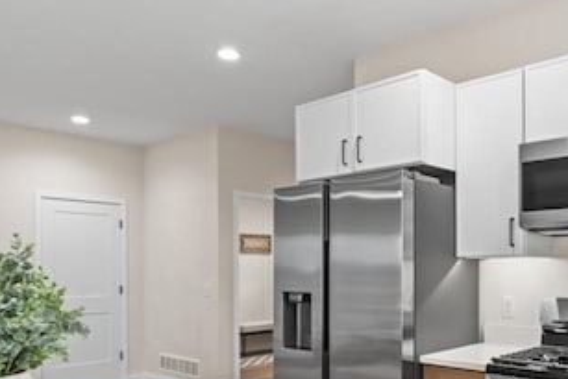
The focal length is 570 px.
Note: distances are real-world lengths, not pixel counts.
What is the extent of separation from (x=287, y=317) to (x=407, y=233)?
964mm

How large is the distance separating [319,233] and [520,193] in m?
1.11

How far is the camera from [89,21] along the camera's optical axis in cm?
368

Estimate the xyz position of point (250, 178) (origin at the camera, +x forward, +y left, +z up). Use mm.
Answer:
(6227, 317, 96)

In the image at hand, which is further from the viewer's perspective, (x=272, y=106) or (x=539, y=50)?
(x=272, y=106)

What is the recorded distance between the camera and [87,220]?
6.50 metres

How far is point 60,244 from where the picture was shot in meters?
6.29

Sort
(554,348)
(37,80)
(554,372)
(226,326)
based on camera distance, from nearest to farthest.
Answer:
(554,372) → (554,348) → (37,80) → (226,326)

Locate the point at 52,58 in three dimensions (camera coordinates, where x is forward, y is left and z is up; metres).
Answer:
(4.32, 1.51, 0.85)

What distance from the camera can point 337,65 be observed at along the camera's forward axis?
13.7 ft

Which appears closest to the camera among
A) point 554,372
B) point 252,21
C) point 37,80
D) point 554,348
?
point 554,372

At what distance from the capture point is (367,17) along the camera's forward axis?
11.1 ft

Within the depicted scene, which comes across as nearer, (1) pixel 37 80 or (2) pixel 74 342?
(1) pixel 37 80

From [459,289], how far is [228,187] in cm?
343

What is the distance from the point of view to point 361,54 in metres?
3.94

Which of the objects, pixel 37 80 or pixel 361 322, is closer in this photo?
pixel 361 322

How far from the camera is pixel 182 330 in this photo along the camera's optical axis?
6152mm

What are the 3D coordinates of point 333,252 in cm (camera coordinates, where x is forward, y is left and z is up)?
(305, -27, -34)

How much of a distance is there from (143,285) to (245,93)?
114 inches

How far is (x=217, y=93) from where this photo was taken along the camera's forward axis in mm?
4958

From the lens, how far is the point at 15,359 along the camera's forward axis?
3.48ft

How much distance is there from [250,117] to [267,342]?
3.55 m

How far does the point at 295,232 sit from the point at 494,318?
1229mm
